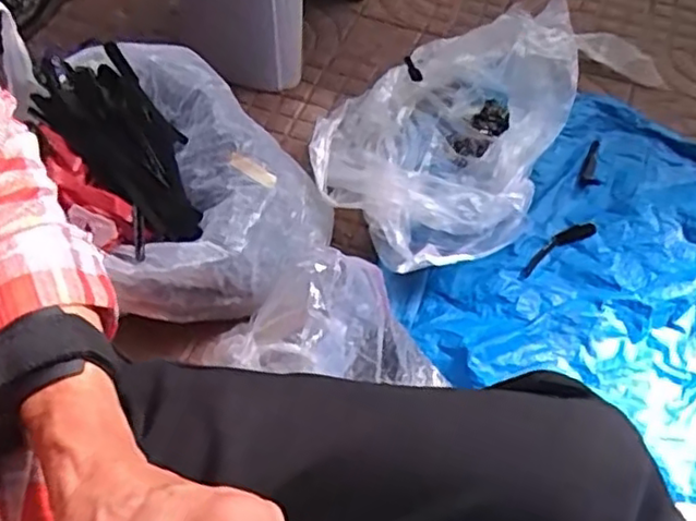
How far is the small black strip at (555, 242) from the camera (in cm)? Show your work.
Endpoints: (520, 273), (595, 225)
Actual span ≈ 12.6 cm
Span in pixels = sqrt((595 - 520)^2 + (273 - 225)^2) = 89 px
Focal length ≈ 700 px
Depth = focal length * actual span / span in pixels = 700 * 12.6 / 89 = 99.1 cm
